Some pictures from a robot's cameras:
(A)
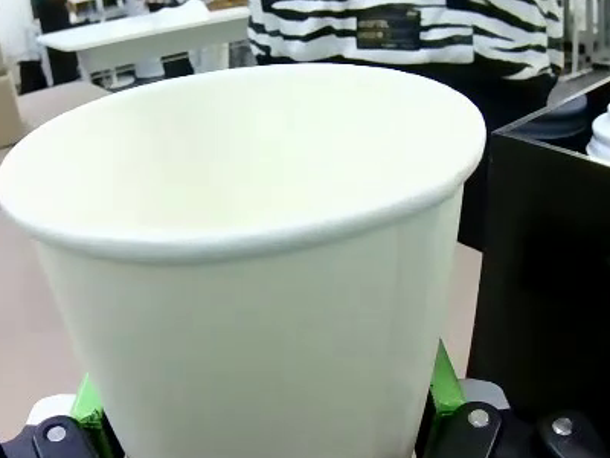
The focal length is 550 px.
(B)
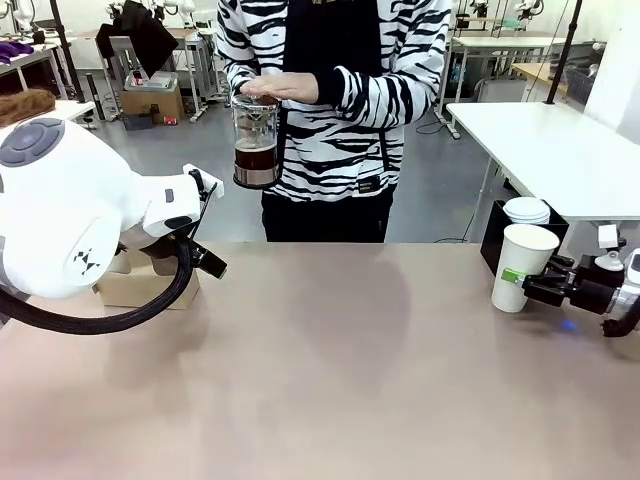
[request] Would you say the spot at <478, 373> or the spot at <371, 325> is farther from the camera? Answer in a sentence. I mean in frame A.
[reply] Of the spot at <478, 373> and the spot at <371, 325>, the one with the larger depth is the spot at <478, 373>.
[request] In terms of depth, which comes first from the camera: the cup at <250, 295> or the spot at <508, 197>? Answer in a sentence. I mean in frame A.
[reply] In the depth comparison of the cup at <250, 295> and the spot at <508, 197>, the closer one is the cup at <250, 295>.
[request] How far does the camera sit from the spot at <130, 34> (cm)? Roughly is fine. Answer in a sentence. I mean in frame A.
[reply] Seen from the camera, the spot at <130, 34> lies at a depth of 164cm.
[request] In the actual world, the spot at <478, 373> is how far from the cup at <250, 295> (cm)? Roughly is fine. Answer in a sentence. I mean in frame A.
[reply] The distance from the spot at <478, 373> to the cup at <250, 295> is 14cm.
